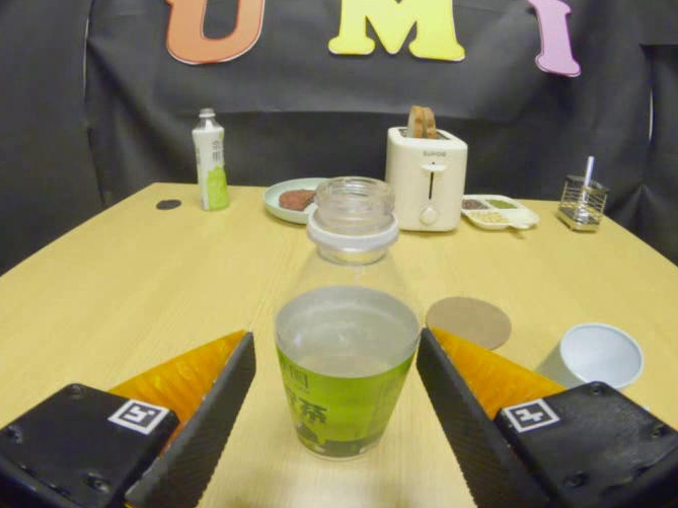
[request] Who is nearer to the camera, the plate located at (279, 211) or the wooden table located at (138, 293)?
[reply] The wooden table is nearer.
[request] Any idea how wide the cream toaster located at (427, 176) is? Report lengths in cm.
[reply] Just about 12.3cm.
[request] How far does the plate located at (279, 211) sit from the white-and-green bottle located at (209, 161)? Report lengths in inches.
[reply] Approximately 6.6in.
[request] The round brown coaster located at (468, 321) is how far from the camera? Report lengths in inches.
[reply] Approximately 11.2in.
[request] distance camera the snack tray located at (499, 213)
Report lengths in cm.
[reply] 56.2cm.
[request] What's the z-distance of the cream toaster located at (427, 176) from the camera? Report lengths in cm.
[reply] I'd estimate 47.5cm.
